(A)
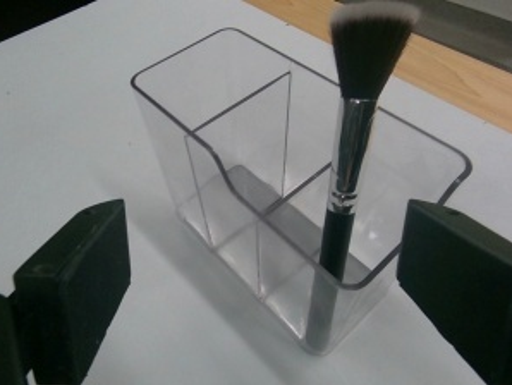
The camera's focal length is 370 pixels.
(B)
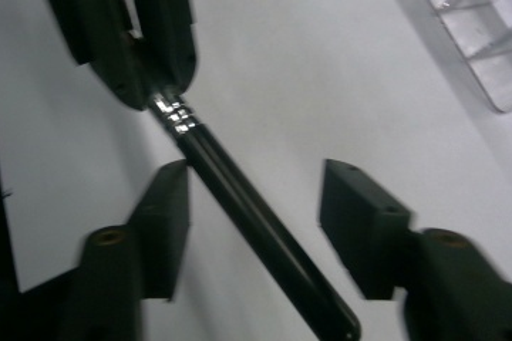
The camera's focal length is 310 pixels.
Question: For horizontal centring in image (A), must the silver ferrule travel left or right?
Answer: left

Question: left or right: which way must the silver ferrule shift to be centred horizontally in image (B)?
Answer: right

